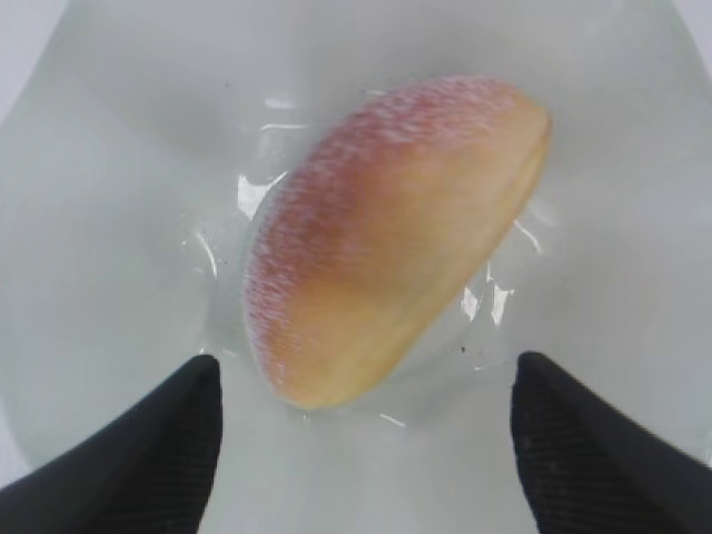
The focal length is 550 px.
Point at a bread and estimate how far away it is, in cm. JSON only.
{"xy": [398, 205], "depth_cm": 13.7}
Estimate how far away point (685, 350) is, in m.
0.202
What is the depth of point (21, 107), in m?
0.143
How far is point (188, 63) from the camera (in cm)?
16.1
